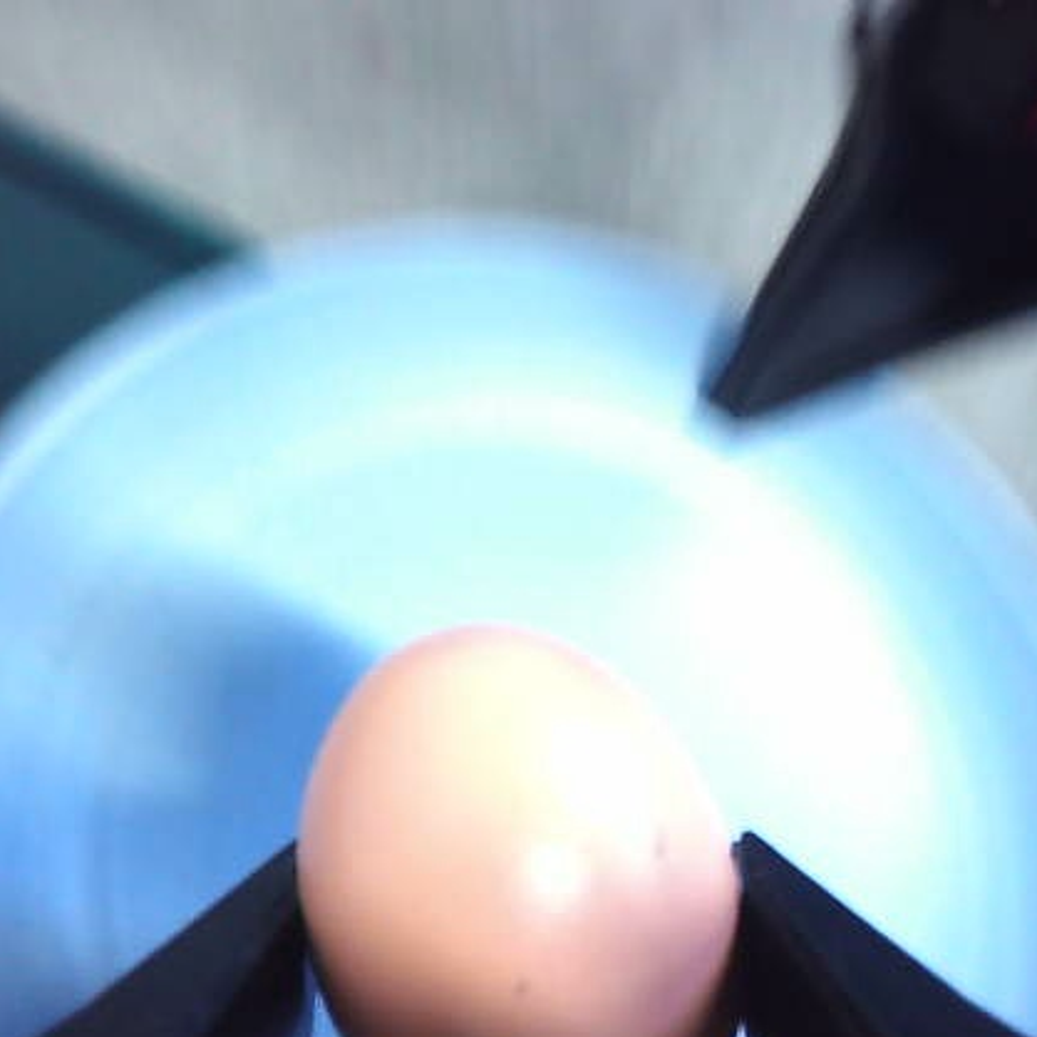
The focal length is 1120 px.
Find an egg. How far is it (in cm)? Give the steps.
Location: (519, 879)
Edges: (303, 906), (735, 906)
Size in pixels = 735 - 303 = 432 px
Real size ≈ 4.1 cm
Distance from the camera = focal length × real size / size in pixels = 1120 × 4.1 / 432 = 10.6 cm
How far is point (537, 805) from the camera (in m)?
0.104
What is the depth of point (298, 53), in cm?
33.2
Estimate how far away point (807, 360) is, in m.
0.180
